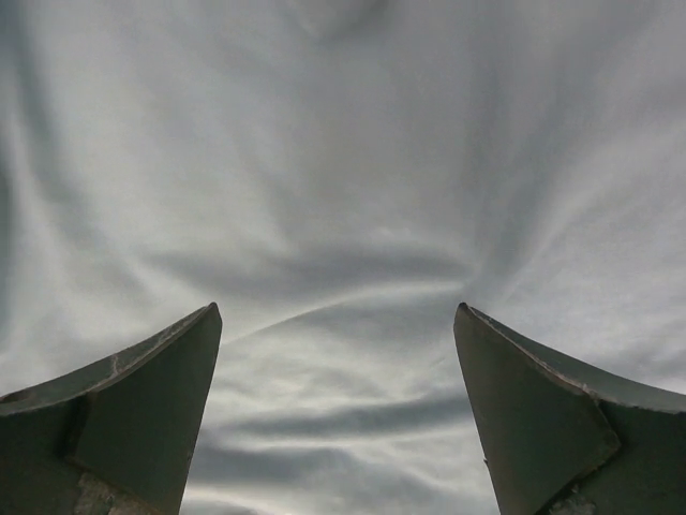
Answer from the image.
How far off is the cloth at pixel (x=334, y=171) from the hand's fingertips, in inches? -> 2.4 in.
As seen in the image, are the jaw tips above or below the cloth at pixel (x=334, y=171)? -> Below.
